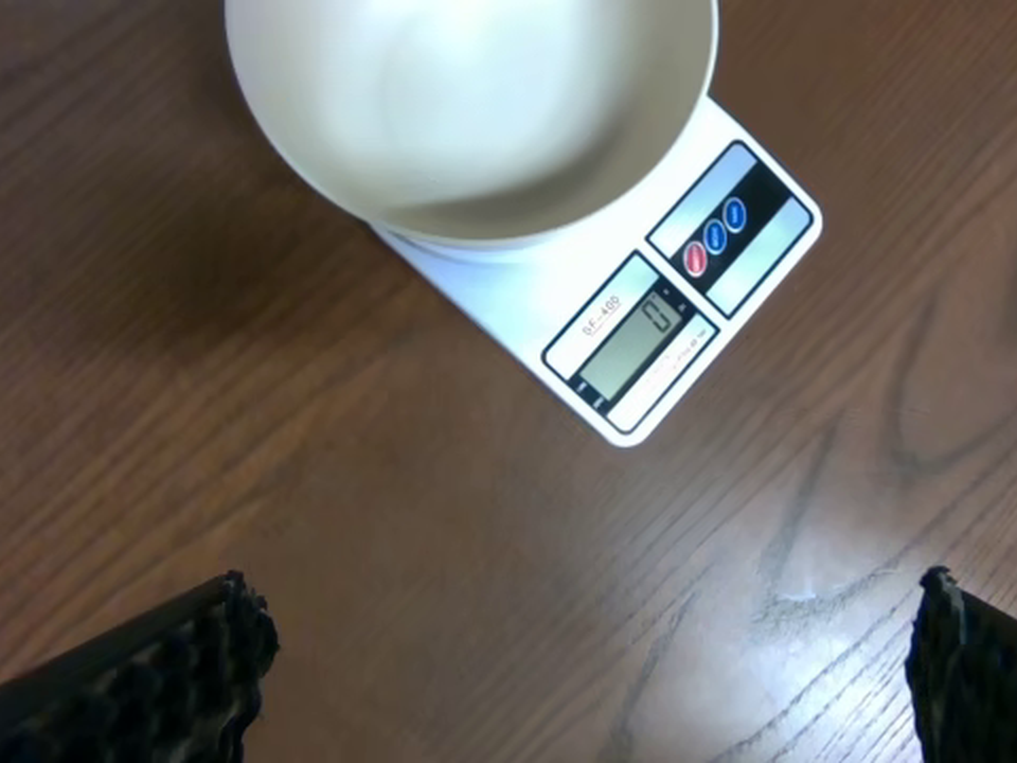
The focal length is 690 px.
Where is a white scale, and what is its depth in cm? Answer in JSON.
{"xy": [617, 304], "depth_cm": 31.6}
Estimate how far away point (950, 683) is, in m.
0.09
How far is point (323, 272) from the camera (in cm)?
32.4
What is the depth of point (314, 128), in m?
0.26
